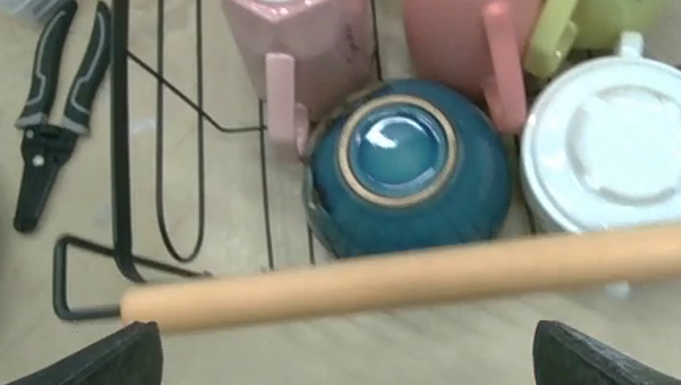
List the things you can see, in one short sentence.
There are several upside-down mugs, a blue bowl, a wire rack, a wooden rod, a pair of black-handled cutters and the tips of a gripper.
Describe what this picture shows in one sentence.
A gripper's two dark fingertips are at the bottom of the view, near a light wooden rod, with upturned cups and a glazed bowl on a black wire rack and a black hand tool lying to the left.
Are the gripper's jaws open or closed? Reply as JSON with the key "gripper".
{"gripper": "open"}
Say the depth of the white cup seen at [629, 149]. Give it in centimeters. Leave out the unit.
34.4
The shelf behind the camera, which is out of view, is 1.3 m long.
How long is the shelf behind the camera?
1.3 m
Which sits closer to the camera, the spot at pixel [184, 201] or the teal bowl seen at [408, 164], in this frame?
teal bowl seen at [408, 164]
